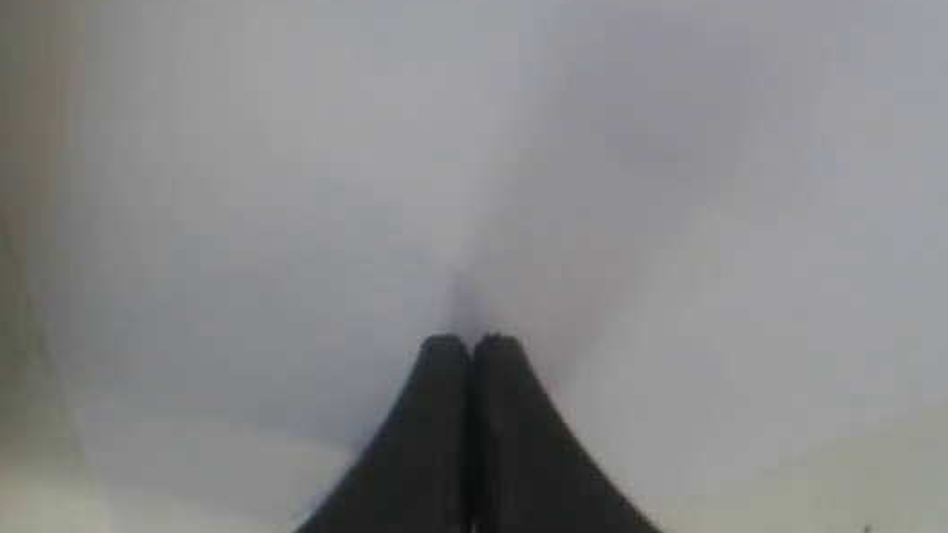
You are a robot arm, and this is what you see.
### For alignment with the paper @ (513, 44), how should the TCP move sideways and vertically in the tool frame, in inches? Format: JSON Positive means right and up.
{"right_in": 0.2, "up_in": 1.8}

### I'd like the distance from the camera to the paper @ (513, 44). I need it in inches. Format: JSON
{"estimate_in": 4.8}

